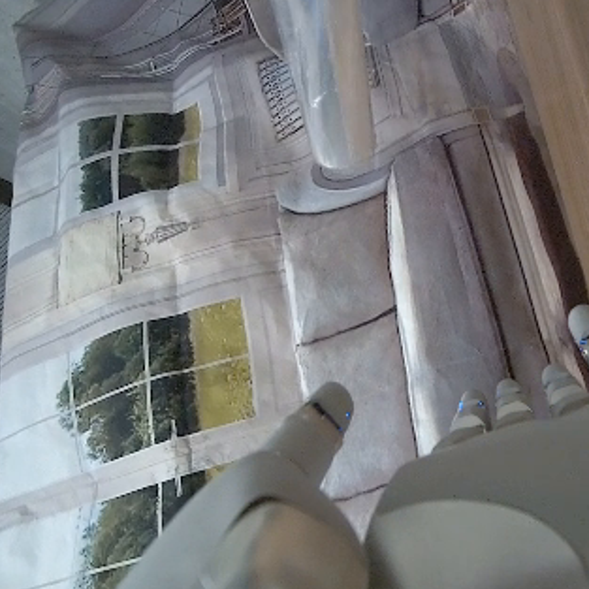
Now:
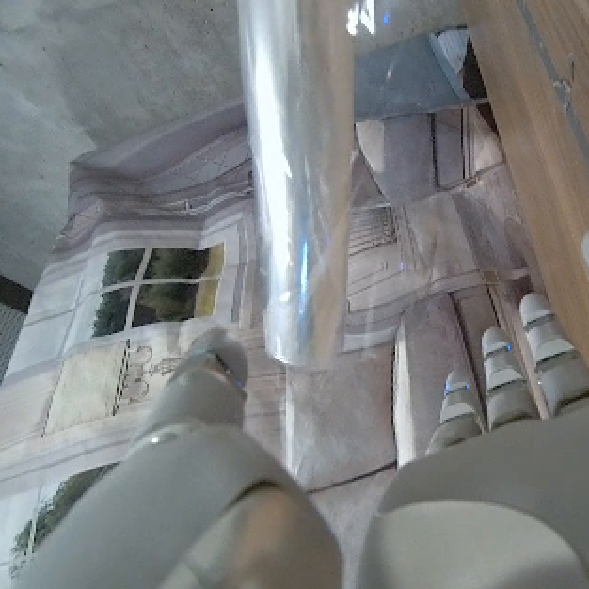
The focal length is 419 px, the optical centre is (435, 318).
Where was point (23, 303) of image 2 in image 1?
[10, 196]
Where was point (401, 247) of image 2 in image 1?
[386, 91]
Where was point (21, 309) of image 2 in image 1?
[9, 202]
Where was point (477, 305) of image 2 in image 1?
[469, 148]
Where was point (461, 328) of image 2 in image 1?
[453, 172]
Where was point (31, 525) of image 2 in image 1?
[68, 385]
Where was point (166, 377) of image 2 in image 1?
[163, 247]
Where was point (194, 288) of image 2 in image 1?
[175, 155]
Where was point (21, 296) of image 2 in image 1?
[7, 190]
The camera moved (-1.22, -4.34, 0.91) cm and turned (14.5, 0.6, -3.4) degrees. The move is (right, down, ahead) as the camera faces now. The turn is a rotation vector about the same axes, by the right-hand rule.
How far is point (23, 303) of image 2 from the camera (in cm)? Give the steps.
Match in image 1: (10, 196)
Lens distortion: small, but non-square pixels can throw off triangulation
Estimated depth ~ 135.0 cm
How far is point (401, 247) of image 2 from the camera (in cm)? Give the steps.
Match in image 1: (386, 91)
Lens distortion: small, but non-square pixels can throw off triangulation
Estimated depth ~ 65.3 cm
